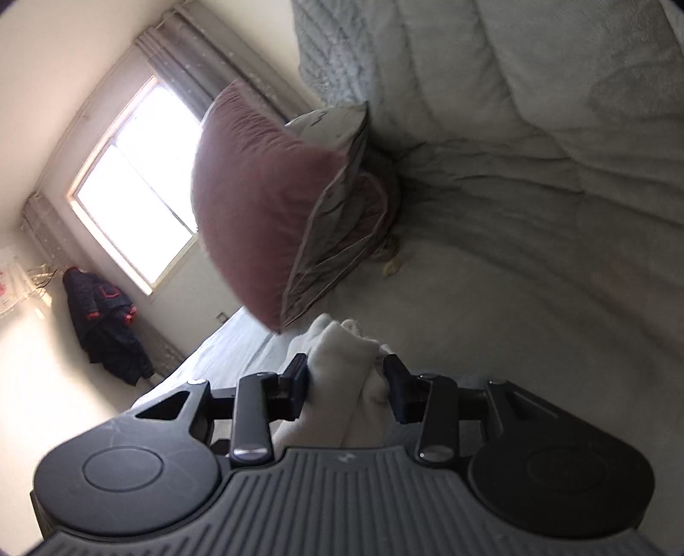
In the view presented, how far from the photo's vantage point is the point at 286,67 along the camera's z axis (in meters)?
1.78

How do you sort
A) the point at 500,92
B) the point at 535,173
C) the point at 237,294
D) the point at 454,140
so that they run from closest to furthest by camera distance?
the point at 500,92 → the point at 535,173 → the point at 454,140 → the point at 237,294

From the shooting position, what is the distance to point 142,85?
1860mm

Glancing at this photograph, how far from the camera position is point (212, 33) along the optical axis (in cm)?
173.3

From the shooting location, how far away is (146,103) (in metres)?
1.98

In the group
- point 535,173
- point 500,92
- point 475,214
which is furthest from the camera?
point 475,214

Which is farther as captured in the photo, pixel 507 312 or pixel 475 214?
pixel 475 214

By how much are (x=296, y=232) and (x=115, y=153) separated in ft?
9.00

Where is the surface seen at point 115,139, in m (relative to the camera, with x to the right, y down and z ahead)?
(-2.024, -1.273, 2.051)

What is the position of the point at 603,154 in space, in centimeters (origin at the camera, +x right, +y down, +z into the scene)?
(16.8, -8.3, 14.1)

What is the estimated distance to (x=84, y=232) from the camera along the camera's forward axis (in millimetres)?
2181

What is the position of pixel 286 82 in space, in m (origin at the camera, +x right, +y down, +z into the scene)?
(-0.420, -1.473, 1.965)

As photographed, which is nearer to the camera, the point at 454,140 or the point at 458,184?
the point at 454,140

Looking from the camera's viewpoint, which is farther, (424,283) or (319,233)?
(319,233)

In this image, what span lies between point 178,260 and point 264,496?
2757 mm

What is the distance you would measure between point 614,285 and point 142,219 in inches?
117.70

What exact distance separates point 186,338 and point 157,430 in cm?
294.6

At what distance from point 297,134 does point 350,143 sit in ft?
0.44

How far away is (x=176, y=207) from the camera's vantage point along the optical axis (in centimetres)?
237.3

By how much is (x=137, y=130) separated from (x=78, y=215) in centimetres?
97.1

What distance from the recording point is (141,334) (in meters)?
2.43

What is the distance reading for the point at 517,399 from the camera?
0.07 m

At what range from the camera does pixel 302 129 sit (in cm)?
64.8
